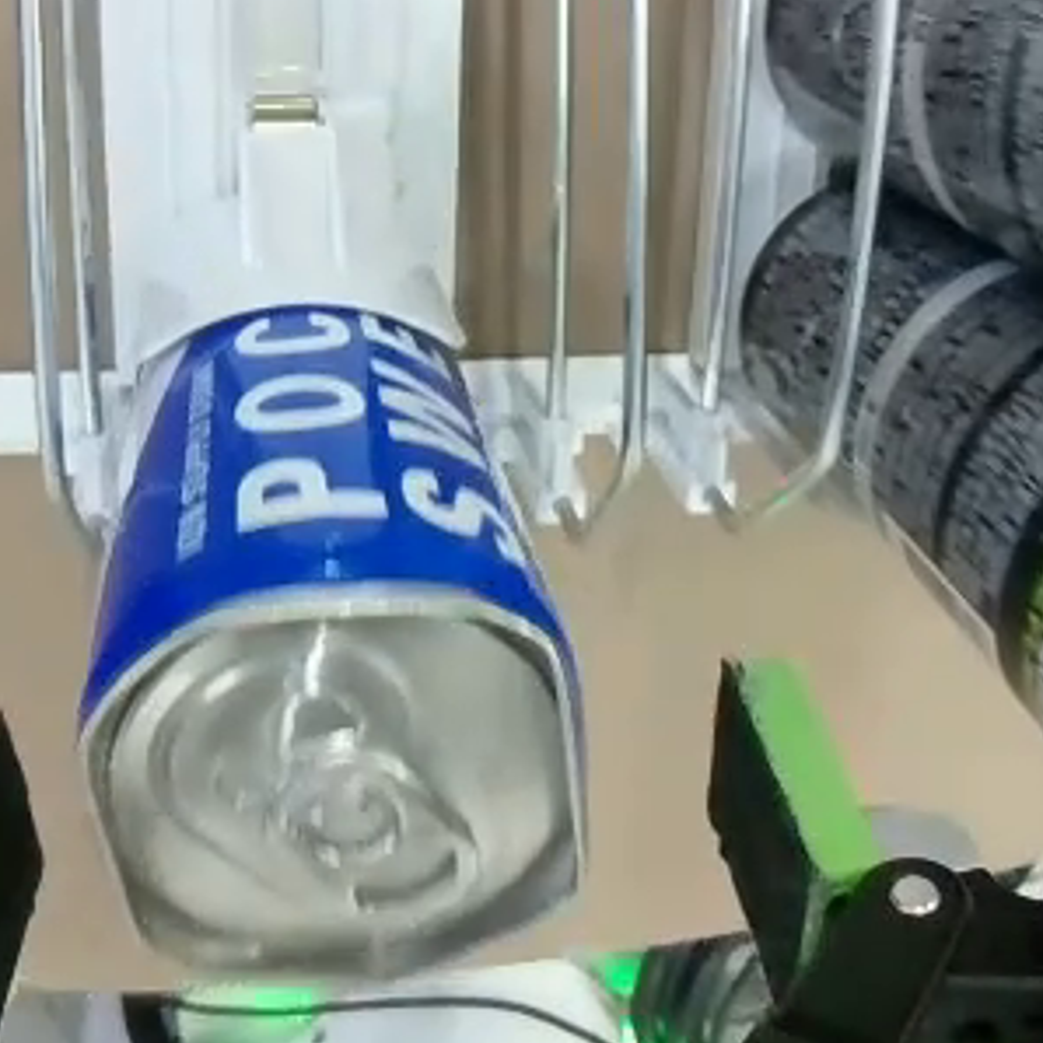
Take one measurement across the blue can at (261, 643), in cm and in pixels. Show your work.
Actual size: about 4.4 cm
Opposite edges: (92, 650), (561, 632)
Apparent size = sqrt((561 - 92)^2 + (650 - 632)^2) = 469 px
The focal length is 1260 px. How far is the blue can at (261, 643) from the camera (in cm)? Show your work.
Depth = focal length * actual size / apparent size = 1260 * 4.4 / 469 = 11.8 cm
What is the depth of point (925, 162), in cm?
17.3
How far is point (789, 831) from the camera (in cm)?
10.9
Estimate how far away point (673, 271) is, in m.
0.25
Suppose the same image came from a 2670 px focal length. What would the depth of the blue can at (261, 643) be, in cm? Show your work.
Depth = focal length * actual size / apparent size = 2670 * 4.4 / 469 = 25.0 cm
